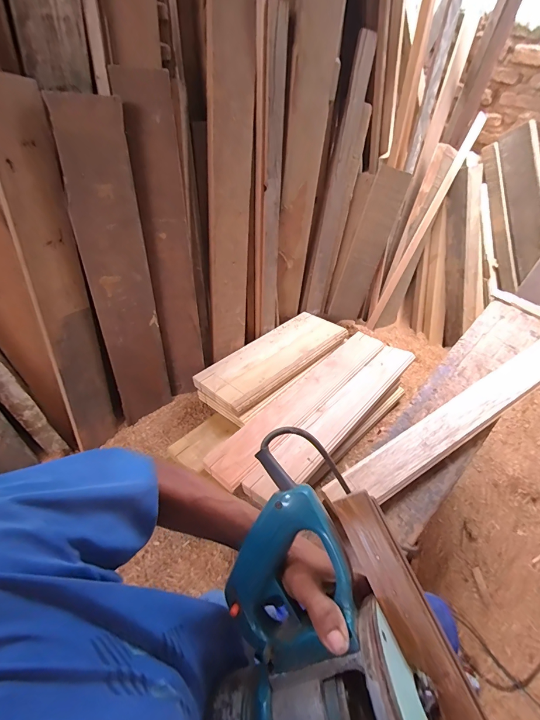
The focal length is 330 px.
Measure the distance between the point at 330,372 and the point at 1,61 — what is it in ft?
3.14

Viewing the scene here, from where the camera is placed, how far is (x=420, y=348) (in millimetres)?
1412

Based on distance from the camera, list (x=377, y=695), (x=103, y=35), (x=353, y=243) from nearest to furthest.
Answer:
(x=377, y=695), (x=103, y=35), (x=353, y=243)

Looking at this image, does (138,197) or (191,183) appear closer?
(138,197)

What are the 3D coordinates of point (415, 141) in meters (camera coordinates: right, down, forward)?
(0.463, -0.698, 1.061)

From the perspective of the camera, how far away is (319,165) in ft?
3.10

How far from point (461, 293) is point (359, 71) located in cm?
88.9

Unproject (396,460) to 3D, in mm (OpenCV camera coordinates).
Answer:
(273, 217, 717)

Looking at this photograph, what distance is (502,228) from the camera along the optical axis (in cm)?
141.3

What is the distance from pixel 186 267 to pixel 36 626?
2.467 ft

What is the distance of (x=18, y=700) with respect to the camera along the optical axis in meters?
0.17

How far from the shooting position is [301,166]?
0.91 metres

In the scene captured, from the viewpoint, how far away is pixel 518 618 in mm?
1014

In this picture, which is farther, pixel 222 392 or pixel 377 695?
pixel 222 392

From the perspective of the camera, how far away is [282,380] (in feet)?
3.16

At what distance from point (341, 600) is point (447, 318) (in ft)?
4.59

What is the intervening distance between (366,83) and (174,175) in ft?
2.01

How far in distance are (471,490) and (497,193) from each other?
1184 millimetres

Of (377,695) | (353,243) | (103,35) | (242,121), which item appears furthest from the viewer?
(353,243)

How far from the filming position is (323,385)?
3.254ft

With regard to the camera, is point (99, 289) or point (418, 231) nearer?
point (99, 289)

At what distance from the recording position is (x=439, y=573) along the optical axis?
1111mm

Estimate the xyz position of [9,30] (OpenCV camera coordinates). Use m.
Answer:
(-0.444, -0.561, 0.566)
